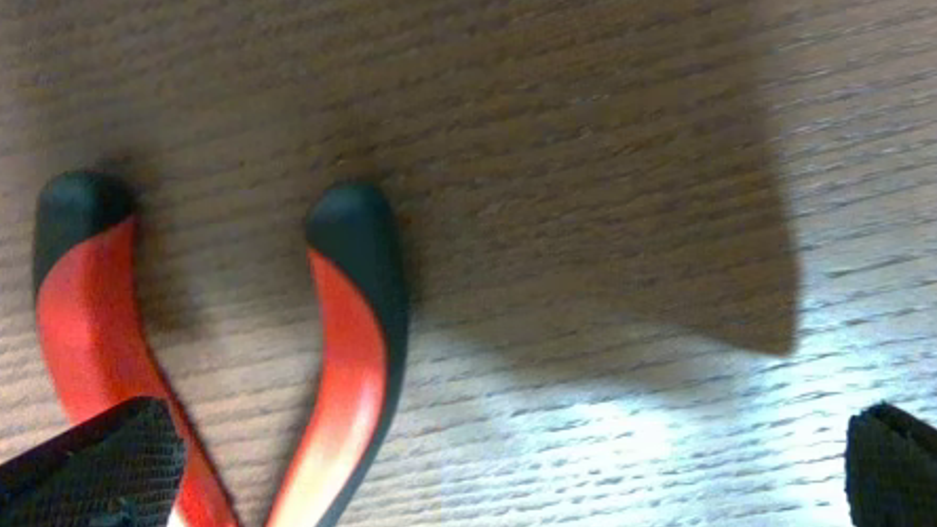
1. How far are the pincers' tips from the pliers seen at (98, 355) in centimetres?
6.5 cm
